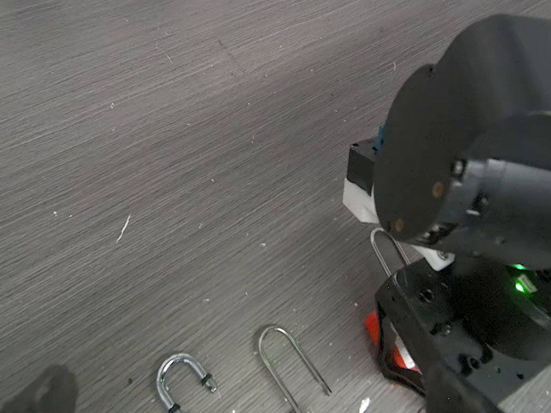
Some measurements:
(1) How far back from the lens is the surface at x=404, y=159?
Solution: 5.3 in.
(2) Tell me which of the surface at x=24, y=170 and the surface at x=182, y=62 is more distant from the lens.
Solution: The surface at x=182, y=62.
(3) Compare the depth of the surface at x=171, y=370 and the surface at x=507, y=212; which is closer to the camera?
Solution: The surface at x=507, y=212.
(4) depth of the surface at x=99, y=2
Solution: 16.3 in.
